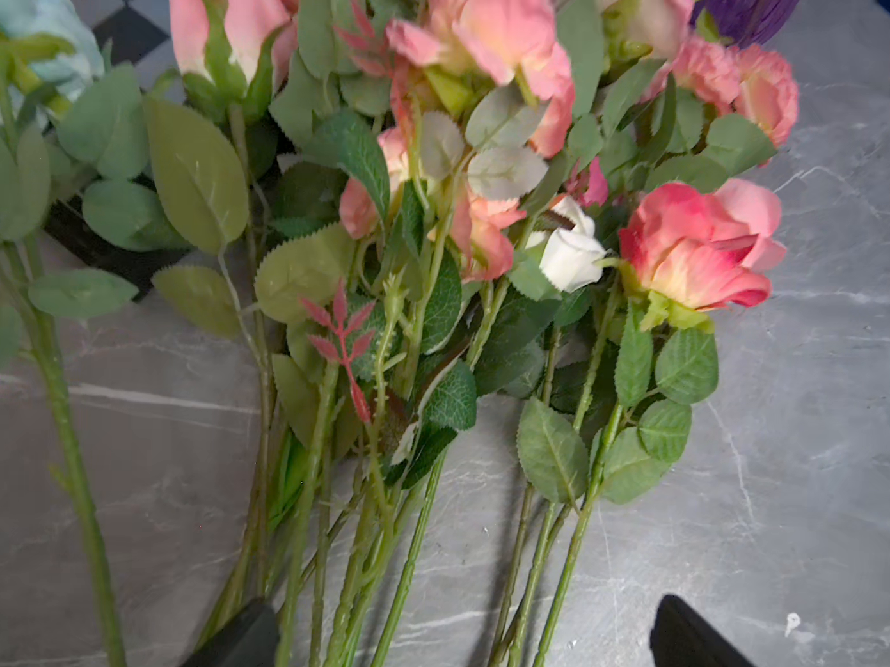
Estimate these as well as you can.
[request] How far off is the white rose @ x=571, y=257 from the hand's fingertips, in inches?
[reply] 6.6 inches
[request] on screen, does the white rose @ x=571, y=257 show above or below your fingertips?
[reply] above
